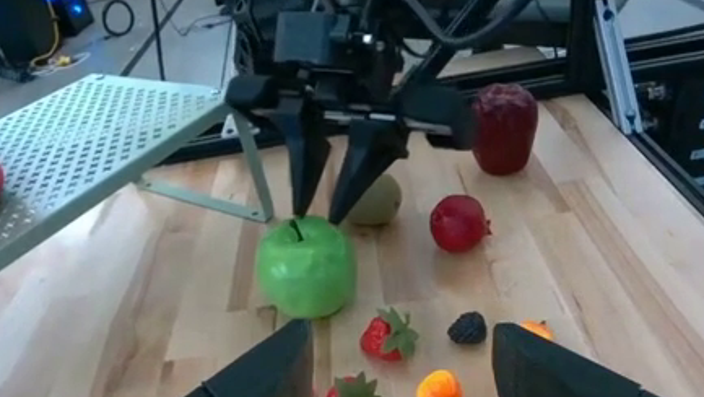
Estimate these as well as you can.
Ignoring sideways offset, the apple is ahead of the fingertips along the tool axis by 25.3 cm.
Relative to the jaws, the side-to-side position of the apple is 4.6 cm left.
